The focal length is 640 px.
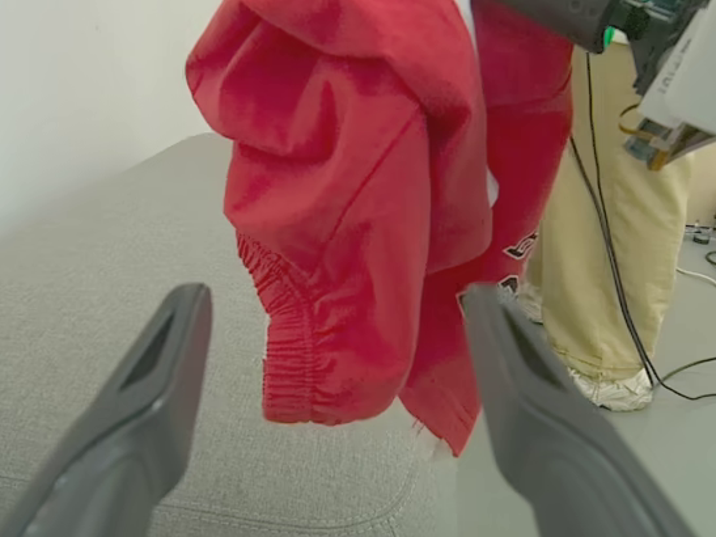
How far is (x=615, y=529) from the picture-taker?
0.203ft

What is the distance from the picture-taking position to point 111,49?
1213 millimetres

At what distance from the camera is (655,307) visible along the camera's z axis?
104.5cm

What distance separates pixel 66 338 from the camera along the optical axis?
53.6 centimetres

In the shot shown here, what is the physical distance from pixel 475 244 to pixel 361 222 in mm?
61

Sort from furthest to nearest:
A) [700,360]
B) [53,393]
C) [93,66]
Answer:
[700,360], [93,66], [53,393]

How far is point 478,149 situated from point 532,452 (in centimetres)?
14.9

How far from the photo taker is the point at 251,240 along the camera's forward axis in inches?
8.65

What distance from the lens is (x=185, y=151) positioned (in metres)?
1.159

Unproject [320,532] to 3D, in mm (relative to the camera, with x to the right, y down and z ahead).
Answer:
(-25, 175, 420)

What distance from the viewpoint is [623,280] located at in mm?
1036

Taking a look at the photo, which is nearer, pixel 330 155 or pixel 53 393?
pixel 330 155

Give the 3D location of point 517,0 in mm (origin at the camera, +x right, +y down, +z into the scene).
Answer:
(54, -90, 211)

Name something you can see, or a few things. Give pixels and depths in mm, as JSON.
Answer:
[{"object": "seat", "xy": [38, 389], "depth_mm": 480}]

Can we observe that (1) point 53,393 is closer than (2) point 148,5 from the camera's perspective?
Yes

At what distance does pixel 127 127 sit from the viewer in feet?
4.334

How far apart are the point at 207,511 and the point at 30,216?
32.85 inches

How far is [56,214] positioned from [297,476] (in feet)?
1.799
